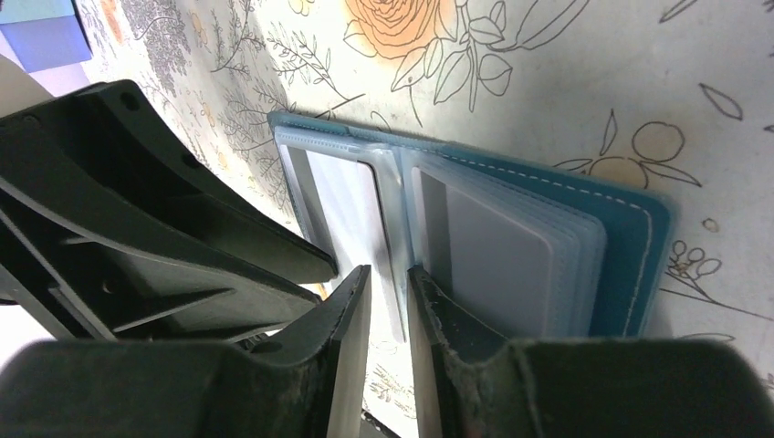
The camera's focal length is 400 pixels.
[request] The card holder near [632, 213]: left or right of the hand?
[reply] Right, no doubt.
